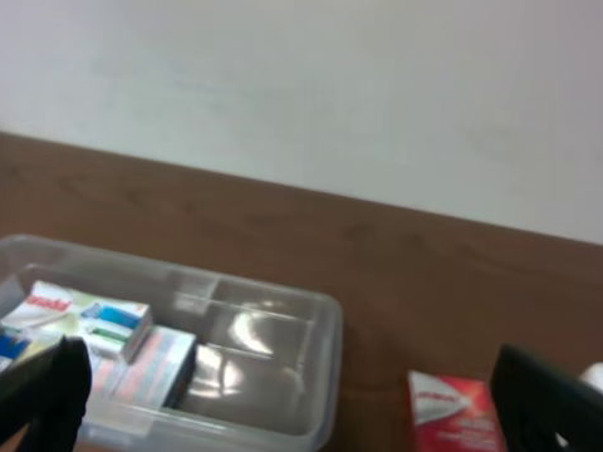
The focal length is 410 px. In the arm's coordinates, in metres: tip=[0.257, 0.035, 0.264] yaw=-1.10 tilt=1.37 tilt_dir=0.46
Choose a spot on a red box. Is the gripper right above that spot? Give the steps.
Red box: at (454, 414)
Where the gripper would land: below the image
Error right in the image ≈ 0.155 m
Error up in the image ≈ 0.130 m
Image right, in the arm's axes = (cos(yaw), sin(yaw)) = (cos(-1.10), sin(-1.10)) = (0.454, -0.891)
Image up, in the arm's axes = (-sin(yaw), cos(yaw)) = (0.891, 0.454)
Move = error right × image right + error up × image up = 0.155 × (0.454, -0.891) + 0.130 × (0.891, 0.454) = (0.186, -0.079) m
Goal = tip + move = (0.257, 0.035) + (0.186, -0.079) = (0.443, -0.044) m
Length of the move = √(0.186² + (-0.079)²) = 0.202 m
Lined up (within 0.02 m)? 0.202 ≥ 0.02, so no
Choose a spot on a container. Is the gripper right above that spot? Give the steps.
Container: at (256, 406)
Where the gripper would land: below the image
Error right in the image ≈ -0.016 m
Error up in the image ≈ 0.145 m
Image right, in the arm's axes = (cos(yaw), sin(yaw)) = (cos(-1.10), sin(-1.10)) = (0.454, -0.891)
Image up, in the arm's axes = (-sin(yaw), cos(yaw)) = (0.891, 0.454)
Move = error right × image right + error up × image up = -0.016 × (0.454, -0.891) + 0.145 × (0.891, 0.454) = (0.122, 0.080) m
Goal = tip + move = (0.257, 0.035) + (0.122, 0.080) = (0.379, 0.115) m
Length of the move = √(0.122² + 0.080²) = 0.146 m
Lined up (within 0.02 m)? 0.146 ≥ 0.02, so no
